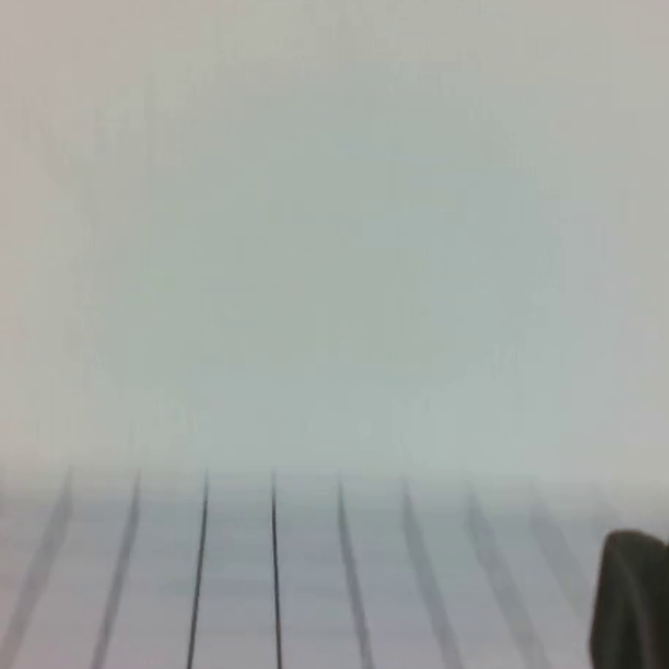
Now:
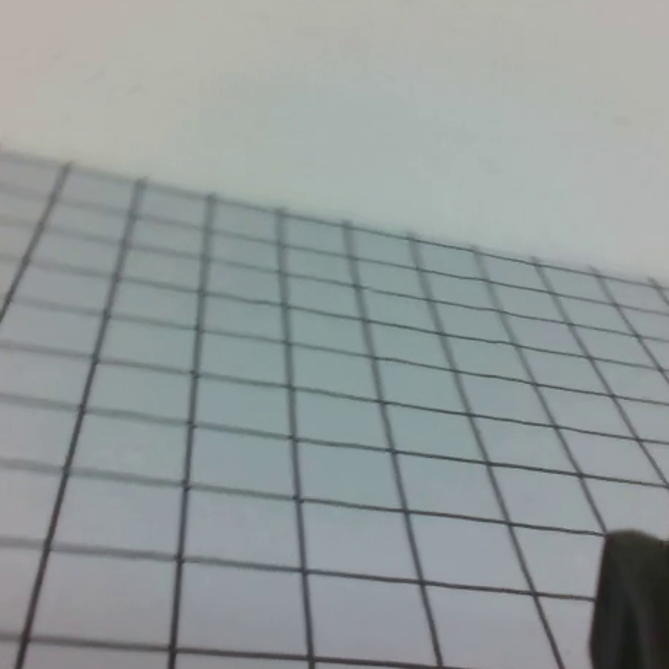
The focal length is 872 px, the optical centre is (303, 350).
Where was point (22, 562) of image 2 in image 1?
out of view
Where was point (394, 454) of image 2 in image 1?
out of view
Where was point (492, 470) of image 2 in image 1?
out of view
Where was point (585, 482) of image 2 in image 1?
out of view
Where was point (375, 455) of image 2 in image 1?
out of view
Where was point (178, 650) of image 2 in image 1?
out of view
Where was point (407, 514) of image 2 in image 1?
out of view
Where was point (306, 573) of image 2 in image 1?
out of view
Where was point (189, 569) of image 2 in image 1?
out of view
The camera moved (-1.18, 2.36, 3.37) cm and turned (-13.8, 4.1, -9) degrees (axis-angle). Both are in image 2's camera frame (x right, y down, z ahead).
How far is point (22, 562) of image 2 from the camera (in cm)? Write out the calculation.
Match in image 1: out of view, so can't triangulate
Depth by eye ≈ 33.3 cm
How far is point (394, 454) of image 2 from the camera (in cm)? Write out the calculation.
Match in image 1: out of view, so can't triangulate
Depth by eye ≈ 45.7 cm
